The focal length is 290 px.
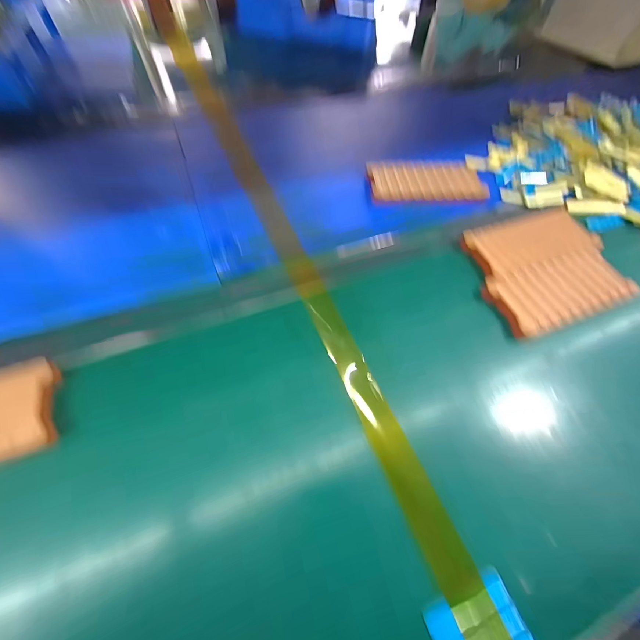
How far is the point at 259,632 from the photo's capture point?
1.390 ft

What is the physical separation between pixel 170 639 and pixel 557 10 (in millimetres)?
1649

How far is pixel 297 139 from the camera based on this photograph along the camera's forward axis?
46.54 inches

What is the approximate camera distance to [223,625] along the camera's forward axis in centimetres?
41.2

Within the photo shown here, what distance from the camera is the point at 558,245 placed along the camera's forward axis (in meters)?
0.37

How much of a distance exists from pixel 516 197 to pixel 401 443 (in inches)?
17.09

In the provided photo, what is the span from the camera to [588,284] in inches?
13.53

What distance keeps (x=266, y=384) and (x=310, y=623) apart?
1.239 feet

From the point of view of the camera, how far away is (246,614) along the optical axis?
0.43 meters

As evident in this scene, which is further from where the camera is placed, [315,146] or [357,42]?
[315,146]

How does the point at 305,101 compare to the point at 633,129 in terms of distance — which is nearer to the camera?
the point at 633,129

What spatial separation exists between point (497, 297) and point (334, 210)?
983 mm

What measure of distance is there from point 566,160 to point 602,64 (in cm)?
66.9

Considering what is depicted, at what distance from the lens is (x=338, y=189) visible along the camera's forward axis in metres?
1.17

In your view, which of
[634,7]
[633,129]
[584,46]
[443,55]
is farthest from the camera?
[443,55]

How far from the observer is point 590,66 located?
81.7 cm

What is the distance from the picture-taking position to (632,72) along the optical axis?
0.74 meters

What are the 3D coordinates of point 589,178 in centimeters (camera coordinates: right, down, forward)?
(41.7, -21.9, 44.2)

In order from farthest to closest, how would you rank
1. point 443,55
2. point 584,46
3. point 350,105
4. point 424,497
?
point 443,55 → point 350,105 → point 584,46 → point 424,497

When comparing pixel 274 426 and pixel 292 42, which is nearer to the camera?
pixel 274 426

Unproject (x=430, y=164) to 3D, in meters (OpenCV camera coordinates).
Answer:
(0.178, -0.252, 0.463)

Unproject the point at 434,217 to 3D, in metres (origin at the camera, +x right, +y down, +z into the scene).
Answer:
(0.166, -0.150, 0.417)

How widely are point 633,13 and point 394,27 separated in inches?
24.44
